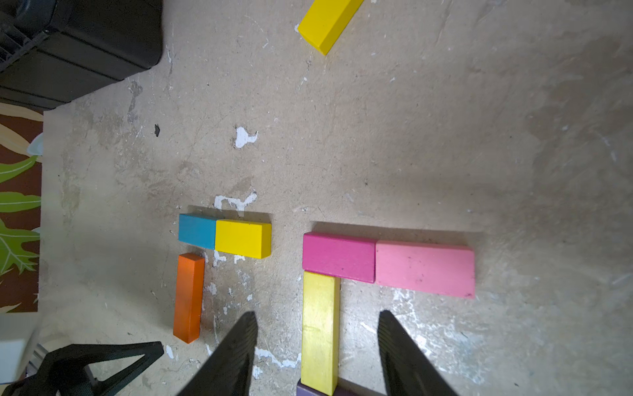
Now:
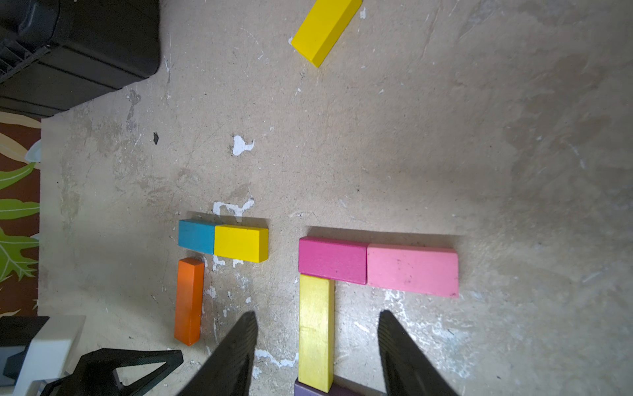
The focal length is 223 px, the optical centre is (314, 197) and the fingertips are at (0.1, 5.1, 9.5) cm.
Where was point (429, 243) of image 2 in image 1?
[441, 240]
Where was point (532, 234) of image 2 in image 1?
[556, 232]
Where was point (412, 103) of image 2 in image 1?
[426, 91]
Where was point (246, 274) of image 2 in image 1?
[248, 270]
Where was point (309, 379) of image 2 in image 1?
[312, 381]
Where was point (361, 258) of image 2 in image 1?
[369, 255]
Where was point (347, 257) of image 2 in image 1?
[354, 254]
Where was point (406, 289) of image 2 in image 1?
[417, 289]
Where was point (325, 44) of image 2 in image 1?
[333, 30]
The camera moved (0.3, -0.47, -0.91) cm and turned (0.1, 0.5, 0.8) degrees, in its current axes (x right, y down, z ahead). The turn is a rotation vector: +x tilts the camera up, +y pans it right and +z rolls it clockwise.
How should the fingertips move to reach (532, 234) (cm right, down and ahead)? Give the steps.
Match in image 1: (556, 232)
Lens distortion: small
With the camera's turn undone = (556, 232) rotated by (-0.1, -0.5, -0.8) degrees = (552, 229)
Disparity in x = 552 - 532 = 20 px
Pixels from centre = 552 - 314 = 238 px
Depth = (focal length × move right - pixels from centre × move ahead) / disparity = (223 × 0.3 - 238 × (-0.91)) / 20 = (66.9 - (-216.58)) / 20 = 283.48 / 20 = 14.2 cm
Right of the camera = (x - centre x) × depth / focal length = (532 - 314) × 14.2 / 223 = 13.9 cm
Down from the camera = (y - centre y) × depth / focal length = (234 - 197) × 14.2 / 223 = 2.4 cm
Offset = (right, down, depth) - fingertips = (13.9, 2.4, 14.2) - (0.1, 5.1, 9.5) = (13.8, -2.7, 4.7) cm
Between the fingers? no
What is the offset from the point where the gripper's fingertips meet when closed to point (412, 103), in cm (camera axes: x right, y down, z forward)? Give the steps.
Match in image 1: (426, 91)
Lens distortion: small, but non-square pixels can throw off triangulation
Depth ≈ 17.3 cm
Right of the camera ≈ 7.6 cm
Down from the camera ≈ -6.8 cm
Offset = (right, down, depth) - fingertips = (7.6, -6.8, 17.3) - (0.1, 5.1, 9.5) = (7.5, -11.9, 7.8) cm
Between the fingers? no
